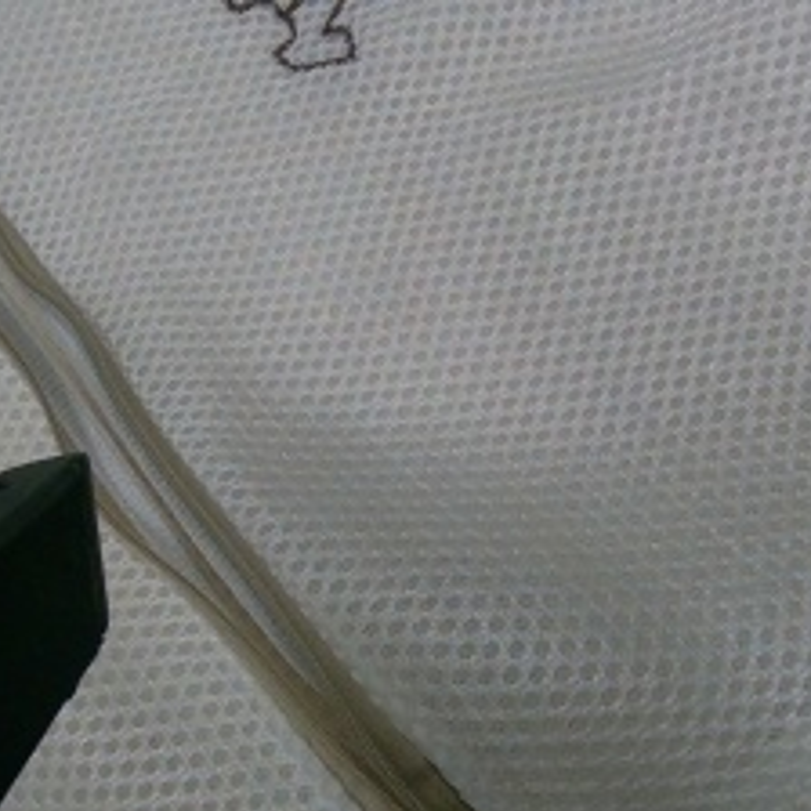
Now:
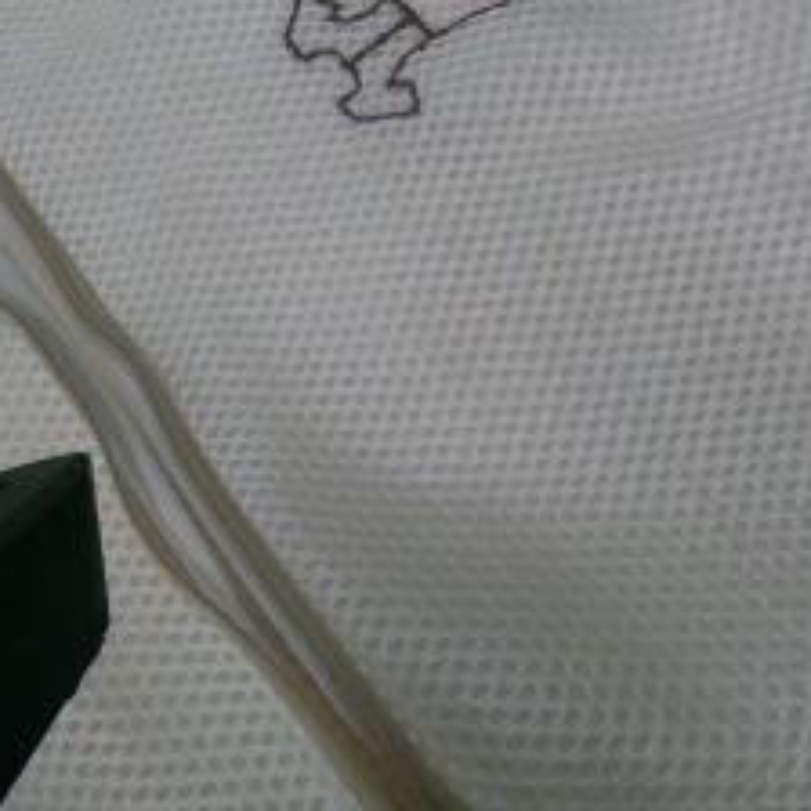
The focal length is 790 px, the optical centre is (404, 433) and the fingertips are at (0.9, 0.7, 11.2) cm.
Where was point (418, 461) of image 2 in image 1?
[363, 407]
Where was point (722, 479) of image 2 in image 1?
[669, 411]
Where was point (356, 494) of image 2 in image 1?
[302, 441]
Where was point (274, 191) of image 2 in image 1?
[212, 144]
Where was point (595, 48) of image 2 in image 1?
out of view
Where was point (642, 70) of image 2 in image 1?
[579, 5]
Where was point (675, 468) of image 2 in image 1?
[621, 403]
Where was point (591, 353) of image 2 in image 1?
[535, 291]
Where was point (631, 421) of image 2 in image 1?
[577, 358]
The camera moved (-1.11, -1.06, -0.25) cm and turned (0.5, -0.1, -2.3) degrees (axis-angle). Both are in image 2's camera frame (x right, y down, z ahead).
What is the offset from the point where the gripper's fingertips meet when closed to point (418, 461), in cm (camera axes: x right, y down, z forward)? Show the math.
Match in image 1: (363, 407)
Lens distortion: small
Without the rotation = (363, 407) rotated by (-0.5, 0.1, 2.3) degrees = (365, 412)
Parallax in x = 365 - 418 = -53 px
Pixels from centre = 365 - 404 = -39 px
Depth = (focal length × move right - pixels from centre × move ahead) / parallax = (790 × (-1.11) - (-39) × (-0.25)) / (-53) = (-876.9 - 9.75) / (-53) = -886.65 / (-53) = 16.7 cm
Right of the camera = (x - centre x) × depth / focal length = (418 - 404) × 16.7 / 790 = 0.3 cm
Down from the camera = (y - centre y) × depth / focal length = (461 - 433) × 16.7 / 790 = 0.6 cm
Offset = (right, down, depth) - fingertips = (0.3, 0.6, 16.7) - (0.9, 0.7, 11.2) = (-0.6, -0.1, 5.5) cm
Between the fingers? no
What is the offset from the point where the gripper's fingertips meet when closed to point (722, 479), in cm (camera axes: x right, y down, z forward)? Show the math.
Match in image 1: (669, 411)
Lens distortion: small
Without the rotation = (669, 411) rotated by (-0.5, 0.1, 2.3) degrees = (671, 429)
Parallax in x = 671 - 722 = -51 px
Pixels from centre = 671 - 404 = 267 px
Depth = (focal length × move right - pixels from centre × move ahead) / parallax = (790 × (-1.11) - 267 × (-0.25)) / (-51) = (-876.9 - (-66.75)) / (-51) = -810.15 / (-51) = 15.9 cm
Right of the camera = (x - centre x) × depth / focal length = (722 - 404) × 15.9 / 790 = 6.4 cm
Down from the camera = (y - centre y) × depth / focal length = (479 - 433) × 15.9 / 790 = 0.9 cm
Offset = (right, down, depth) - fingertips = (6.4, 0.9, 15.9) - (0.9, 0.7, 11.2) = (5.5, 0.2, 4.7) cm
Between the fingers? no
